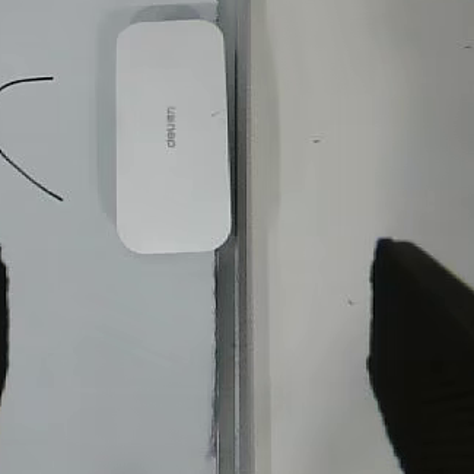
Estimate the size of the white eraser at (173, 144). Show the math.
Physical size ≈ 13.3 cm
Opposite edges: (172, 21), (174, 251)
Size in the image = sqrt((174 - 172)^2 + (251 - 21)^2) = 230 px
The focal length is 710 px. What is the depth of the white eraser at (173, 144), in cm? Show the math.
Distance = focal length * physical size / size in the image = 710 * 13.3 / 230 = 41.1 cm
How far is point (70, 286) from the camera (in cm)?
40.5
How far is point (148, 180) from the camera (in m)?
0.403
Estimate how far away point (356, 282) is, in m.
0.404
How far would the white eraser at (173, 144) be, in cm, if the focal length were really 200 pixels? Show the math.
Distance = focal length * physical size / size in the image = 200 * 13.3 / 230 = 11.6 cm
